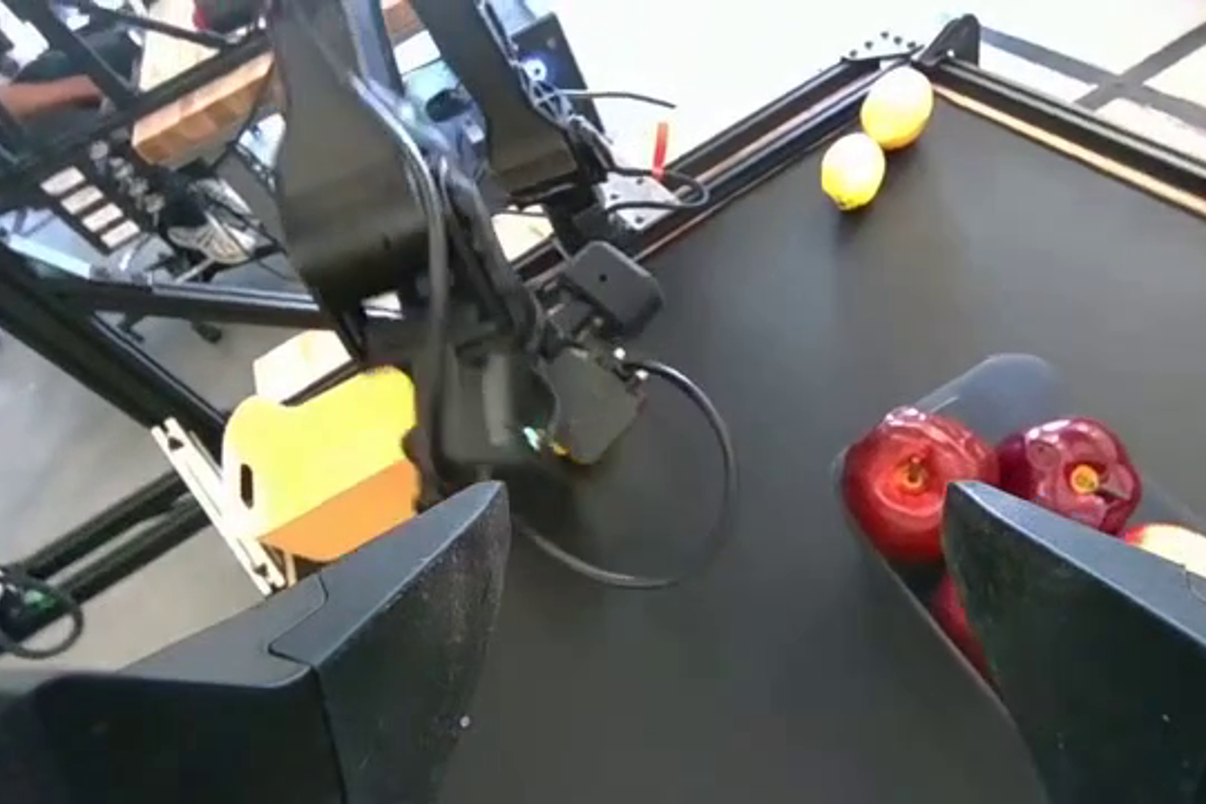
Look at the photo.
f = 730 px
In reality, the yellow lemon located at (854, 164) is 5.7 centimeters wide.
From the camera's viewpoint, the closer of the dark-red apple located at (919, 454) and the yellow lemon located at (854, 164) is the dark-red apple.
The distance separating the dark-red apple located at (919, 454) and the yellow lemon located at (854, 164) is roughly 35.0 centimeters.
